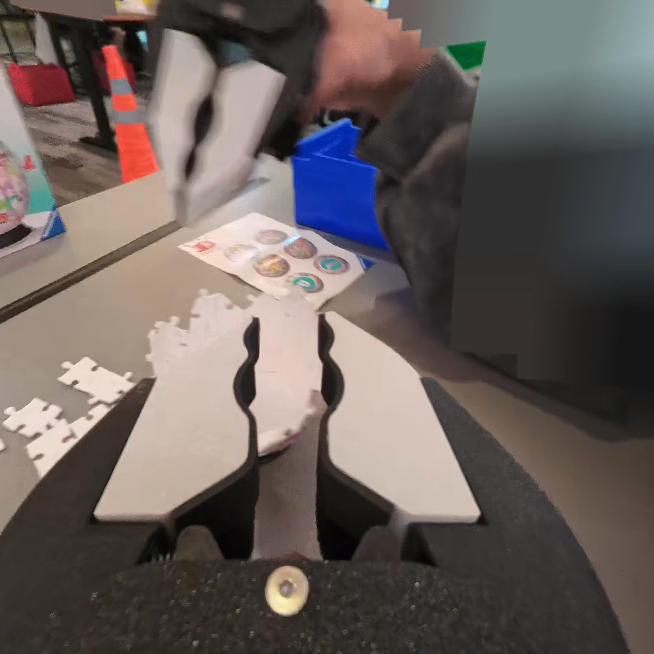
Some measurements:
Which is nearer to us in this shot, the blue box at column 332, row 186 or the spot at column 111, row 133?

blue box at column 332, row 186

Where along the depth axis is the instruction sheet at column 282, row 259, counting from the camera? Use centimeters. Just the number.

45.3

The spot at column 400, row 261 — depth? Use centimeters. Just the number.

34.6

